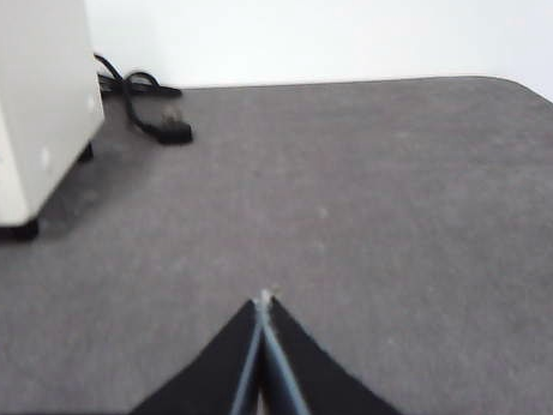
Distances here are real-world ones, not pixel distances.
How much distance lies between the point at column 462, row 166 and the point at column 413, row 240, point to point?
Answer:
156mm.
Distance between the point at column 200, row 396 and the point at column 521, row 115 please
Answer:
656mm.
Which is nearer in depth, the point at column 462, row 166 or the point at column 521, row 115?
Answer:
The point at column 462, row 166.
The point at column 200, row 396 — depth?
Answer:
84mm.
